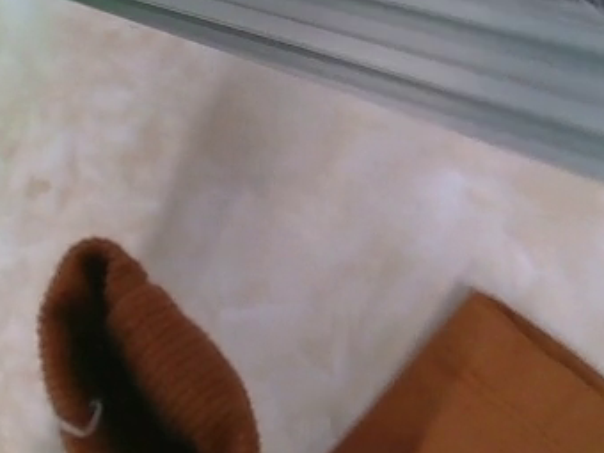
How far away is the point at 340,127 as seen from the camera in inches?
9.93

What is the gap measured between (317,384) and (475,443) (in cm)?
5.4

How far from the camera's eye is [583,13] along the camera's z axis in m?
0.254

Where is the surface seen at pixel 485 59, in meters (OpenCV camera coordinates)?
(0.064, -0.059, 0.255)

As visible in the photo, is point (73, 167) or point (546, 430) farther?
point (73, 167)

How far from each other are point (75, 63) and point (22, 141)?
4.1 centimetres

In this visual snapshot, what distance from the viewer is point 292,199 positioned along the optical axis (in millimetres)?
252

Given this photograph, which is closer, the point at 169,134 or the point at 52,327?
the point at 52,327

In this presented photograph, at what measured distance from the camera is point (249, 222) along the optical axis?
255 millimetres

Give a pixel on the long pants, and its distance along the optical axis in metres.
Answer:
[157,439], 0.066 metres

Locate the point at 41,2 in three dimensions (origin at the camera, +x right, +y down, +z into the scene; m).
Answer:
(-0.118, -0.101, 0.310)

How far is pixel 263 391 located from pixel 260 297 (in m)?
0.033

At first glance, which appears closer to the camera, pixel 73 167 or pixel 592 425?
pixel 592 425

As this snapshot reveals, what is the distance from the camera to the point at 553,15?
256 mm

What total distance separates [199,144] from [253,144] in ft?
0.073

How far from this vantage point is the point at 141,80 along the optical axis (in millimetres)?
283

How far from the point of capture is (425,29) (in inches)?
10.52

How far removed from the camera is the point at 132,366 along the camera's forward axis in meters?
0.068
